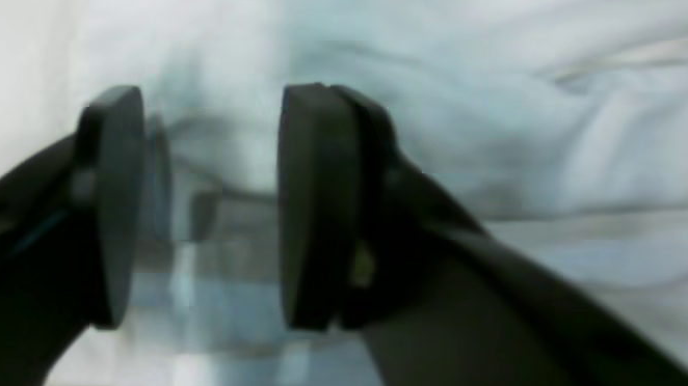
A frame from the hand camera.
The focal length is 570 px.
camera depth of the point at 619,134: 7.4 inches.
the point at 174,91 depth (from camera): 6.1 inches.
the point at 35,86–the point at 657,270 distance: 7.8 inches.
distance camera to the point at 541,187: 7.3 inches.
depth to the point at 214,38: 6.1 inches.
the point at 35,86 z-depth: 5.9 inches.
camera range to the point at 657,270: 7.8 inches.
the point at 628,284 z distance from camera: 7.7 inches.
